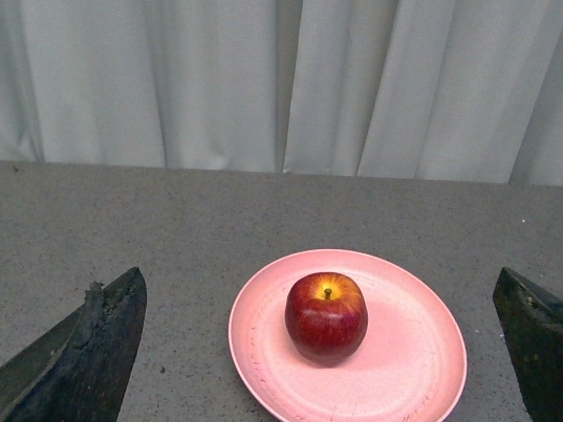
How far is the spot at (12, 206) from where the picture was taken in inches?
23 in
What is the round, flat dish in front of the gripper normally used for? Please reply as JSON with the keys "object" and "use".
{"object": "plate", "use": "holding or serving food"}
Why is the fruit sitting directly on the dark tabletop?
The fruit isn't directly on the tabletop; it's resting on a plate.
What is the distance between the camera and the spot at (355, 84) in inches?
25 in
Along the viewing direction, how far away is the apple located at (326, 316) in inches?
14 in
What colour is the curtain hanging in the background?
Light grey
